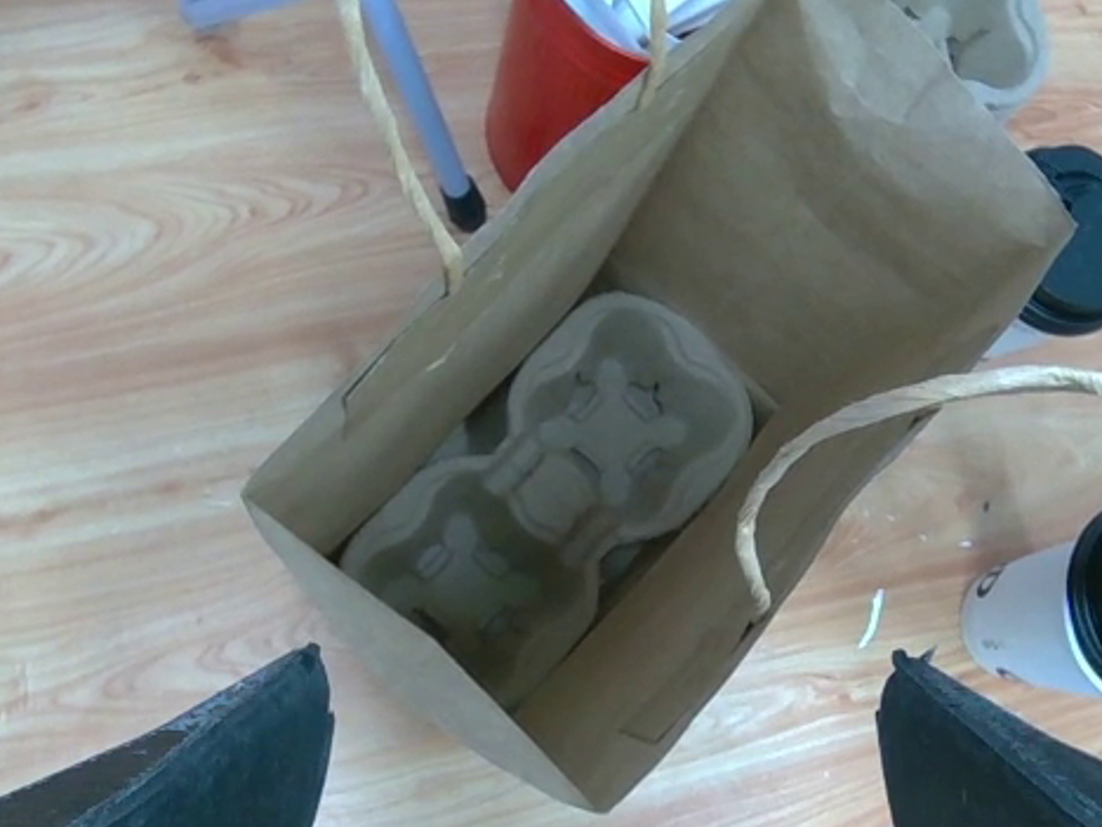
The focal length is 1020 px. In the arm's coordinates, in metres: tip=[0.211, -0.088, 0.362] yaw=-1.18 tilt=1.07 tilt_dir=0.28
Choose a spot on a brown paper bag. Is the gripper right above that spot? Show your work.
Brown paper bag: at (792, 189)
Spot straight below the gripper: (454, 705)
Offset right in the image ≈ 0.097 m
Offset up in the image ≈ 0.177 m
Image right, in the arm's axes = (cos(yaw), sin(yaw)) = (cos(-1.18), sin(-1.18)) = (0.381, -0.925)
Image up, in the arm's axes = (-sin(yaw), cos(yaw)) = (0.925, 0.381)
Move = offset right × image right + offset up × image up = 0.097 × (0.381, -0.925) + 0.177 × (0.925, 0.381) = (0.201, -0.022) m
Target = tip + move = (0.211, -0.088) + (0.201, -0.022) = (0.412, -0.110) m
Distance to move = √(0.201² + (-0.022)²) = 0.202 m
Lined up (within 0.02 m)? 0.202 ≥ 0.02, so no
